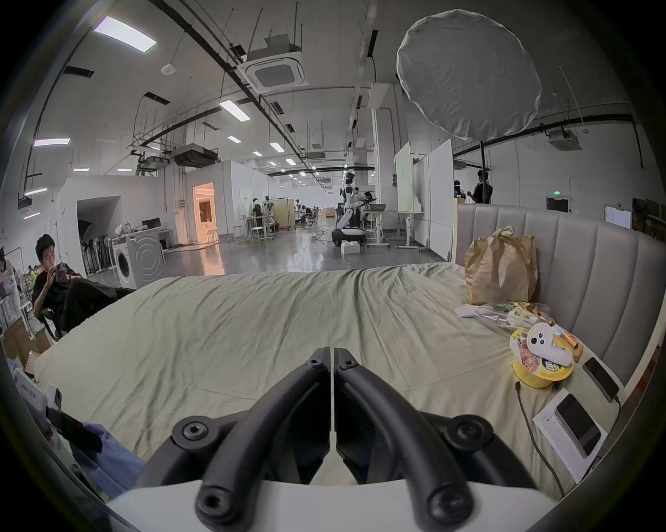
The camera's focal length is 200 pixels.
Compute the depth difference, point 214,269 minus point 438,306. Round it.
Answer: 2.6 m
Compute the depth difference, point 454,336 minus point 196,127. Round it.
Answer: -4.1 m
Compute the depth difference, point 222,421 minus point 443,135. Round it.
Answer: -5.2 m
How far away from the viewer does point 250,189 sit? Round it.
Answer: 6.8 m
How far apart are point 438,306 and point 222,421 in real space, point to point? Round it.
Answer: 0.7 m
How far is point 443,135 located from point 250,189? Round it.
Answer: 7.4 m
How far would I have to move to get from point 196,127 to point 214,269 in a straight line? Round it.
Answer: 5.6 m
